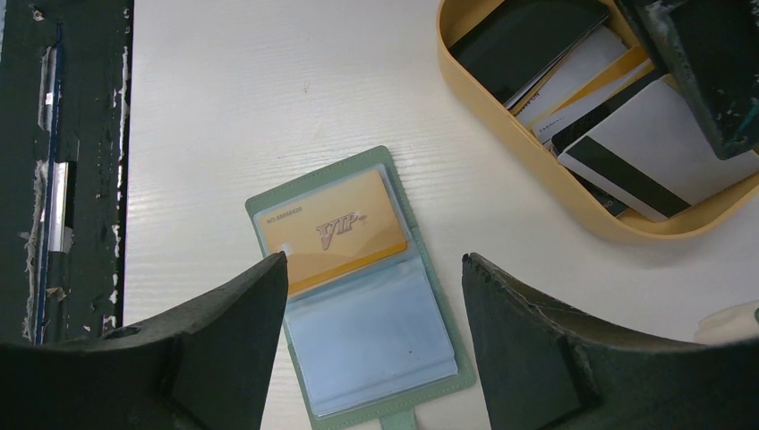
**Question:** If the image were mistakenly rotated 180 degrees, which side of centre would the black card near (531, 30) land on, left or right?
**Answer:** Left.

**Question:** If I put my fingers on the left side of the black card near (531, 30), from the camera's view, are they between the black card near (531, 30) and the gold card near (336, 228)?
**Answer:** Yes.

